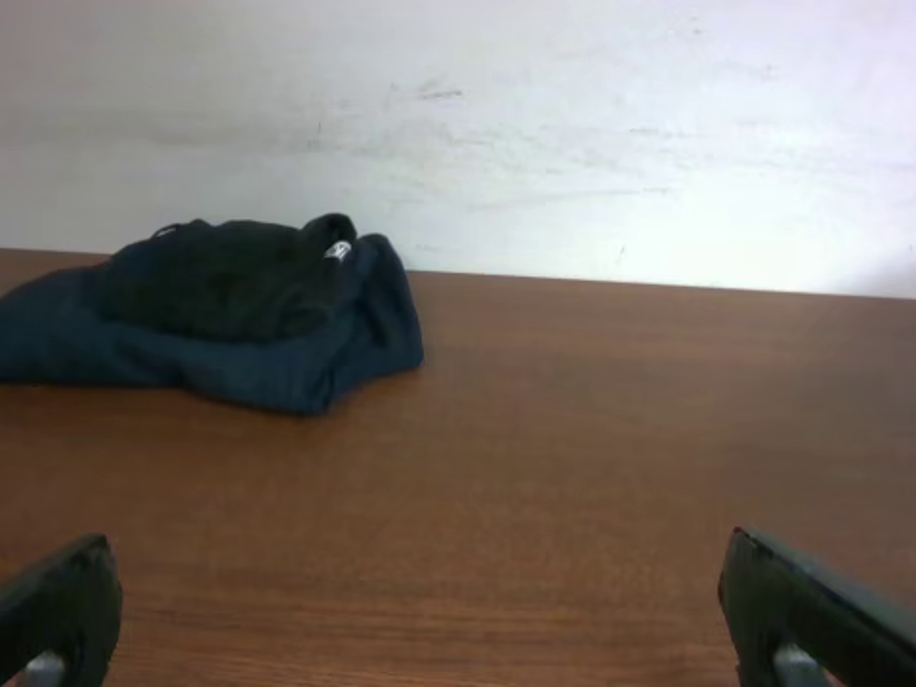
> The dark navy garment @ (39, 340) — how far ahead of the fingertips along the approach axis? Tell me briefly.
Around 29.9 centimetres to go.
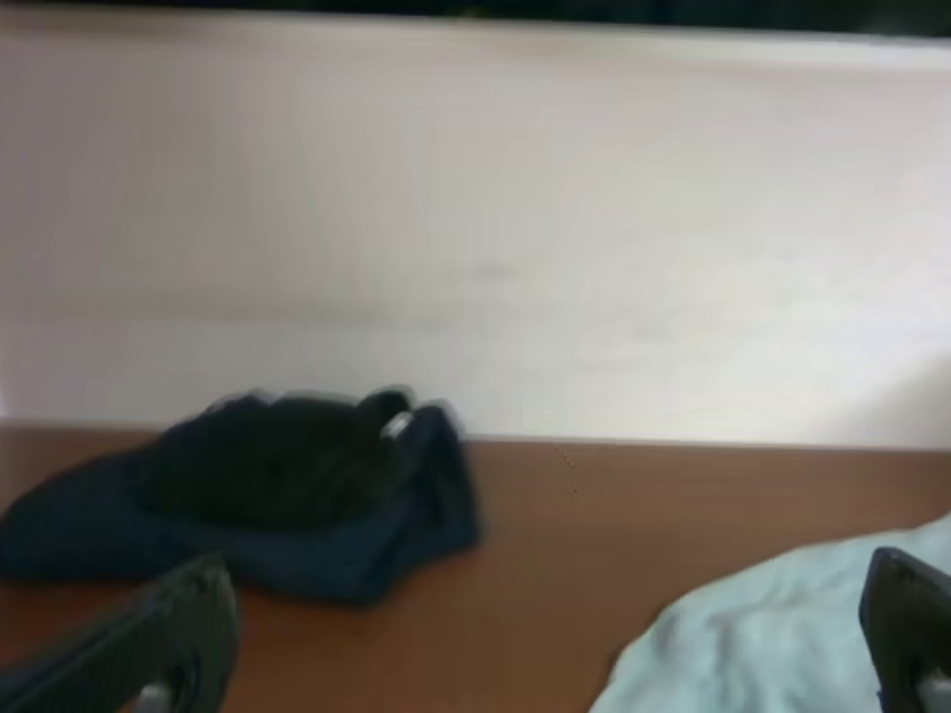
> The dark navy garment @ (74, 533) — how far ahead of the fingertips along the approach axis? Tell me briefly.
Around 24.1 centimetres to go.
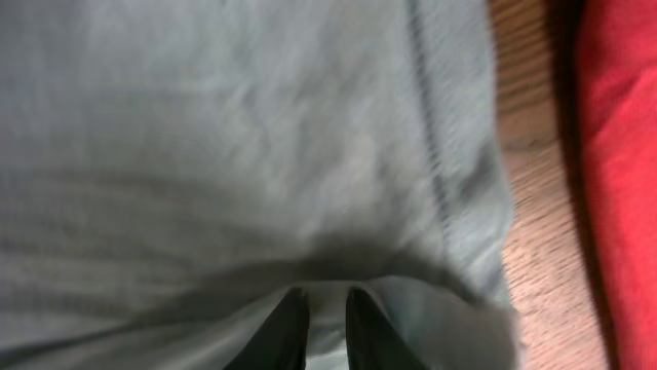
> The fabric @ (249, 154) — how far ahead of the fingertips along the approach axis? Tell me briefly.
Around 1.4 centimetres to go.
